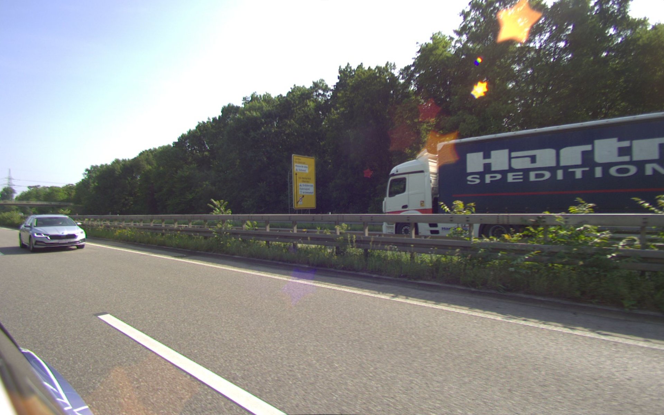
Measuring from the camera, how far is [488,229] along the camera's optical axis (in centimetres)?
1279

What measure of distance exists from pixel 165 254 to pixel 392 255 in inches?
353

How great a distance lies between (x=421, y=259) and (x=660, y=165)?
326 inches

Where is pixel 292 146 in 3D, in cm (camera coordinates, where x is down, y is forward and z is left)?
(-1179, 6951, 690)

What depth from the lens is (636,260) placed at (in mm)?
5009

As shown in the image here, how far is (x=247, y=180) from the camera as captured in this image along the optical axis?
6472cm

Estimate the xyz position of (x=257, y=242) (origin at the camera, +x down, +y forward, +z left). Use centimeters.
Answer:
(117, 1144, 231)

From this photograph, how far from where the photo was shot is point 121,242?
55.3 feet

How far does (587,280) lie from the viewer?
16.5ft

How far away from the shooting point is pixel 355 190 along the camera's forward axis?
43640 millimetres

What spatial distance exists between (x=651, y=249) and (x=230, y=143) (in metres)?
66.7

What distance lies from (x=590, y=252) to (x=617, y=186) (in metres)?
6.90

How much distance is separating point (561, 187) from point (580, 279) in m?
7.47

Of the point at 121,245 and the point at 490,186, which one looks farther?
the point at 121,245

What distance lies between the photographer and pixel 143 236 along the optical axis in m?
16.4

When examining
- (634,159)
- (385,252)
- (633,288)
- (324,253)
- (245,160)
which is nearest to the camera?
(633,288)

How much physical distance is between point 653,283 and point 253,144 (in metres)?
61.1

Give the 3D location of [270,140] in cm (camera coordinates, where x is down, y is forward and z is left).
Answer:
(-1180, 6388, 1043)

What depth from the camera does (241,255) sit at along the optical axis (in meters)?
10.5

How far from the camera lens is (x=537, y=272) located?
5773 mm

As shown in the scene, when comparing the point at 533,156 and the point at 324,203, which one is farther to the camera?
the point at 324,203

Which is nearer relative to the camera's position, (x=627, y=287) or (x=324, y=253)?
(x=627, y=287)

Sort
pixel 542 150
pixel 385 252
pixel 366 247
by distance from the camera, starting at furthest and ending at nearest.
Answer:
pixel 542 150, pixel 366 247, pixel 385 252
